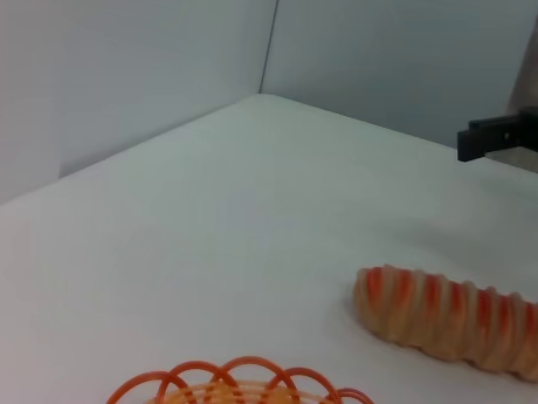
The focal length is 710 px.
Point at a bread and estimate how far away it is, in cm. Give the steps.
Pixel: (462, 320)
Edges: (454, 362), (473, 283)
Span in pixels = sqrt((473 - 454)^2 + (362 - 283)^2) = 81 px
Actual span ≈ 5.1 cm
Depth = focal length * actual span / span in pixels = 710 * 5.1 / 81 = 44.7 cm
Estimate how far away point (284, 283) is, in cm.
50.2
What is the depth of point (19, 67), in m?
0.514
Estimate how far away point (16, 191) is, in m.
0.556
